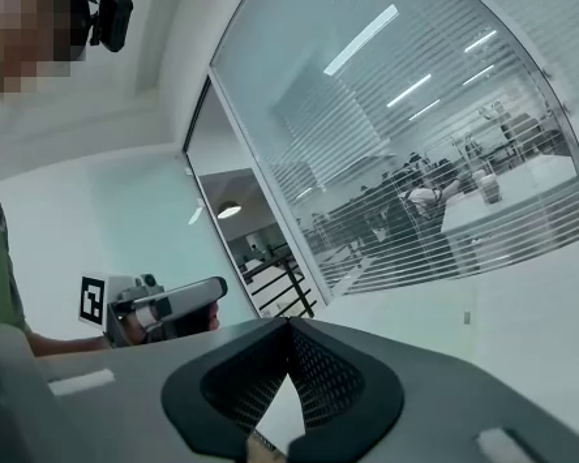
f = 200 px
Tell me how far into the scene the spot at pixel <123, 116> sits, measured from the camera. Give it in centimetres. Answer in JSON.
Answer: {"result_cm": 134.0}
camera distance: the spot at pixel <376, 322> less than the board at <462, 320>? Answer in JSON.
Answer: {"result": false}
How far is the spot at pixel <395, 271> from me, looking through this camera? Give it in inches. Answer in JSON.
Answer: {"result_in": 25.2}
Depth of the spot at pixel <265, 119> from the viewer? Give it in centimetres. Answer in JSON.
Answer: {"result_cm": 80.3}
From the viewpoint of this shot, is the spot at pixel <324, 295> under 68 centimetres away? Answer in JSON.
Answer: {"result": false}
